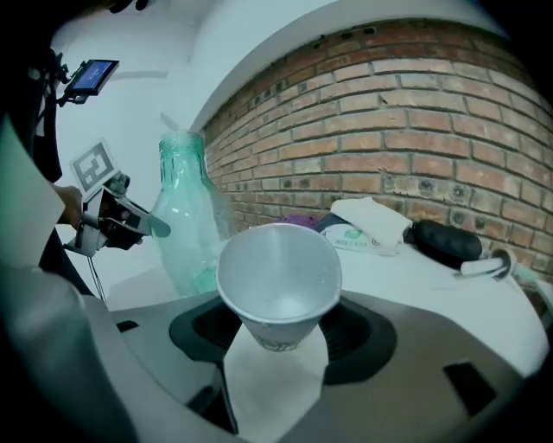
Given the spot at 183,147 and the spot at 264,104, return the one closer to the camera.
Options: the spot at 264,104 | the spot at 183,147
Answer:
the spot at 183,147
Is the spot at 225,231 in excess of 8 cm from the lens?
Options: Yes | No
Answer:
Yes
Looking at this photo, is the spot at 348,243 farther from the camera than the spot at 215,300?
Options: No | Yes
Answer:
Yes
Is the distance from the camera to the spot at 166,262 greater than the distance to the spot at 340,206?
Options: Yes | No
Answer:
No
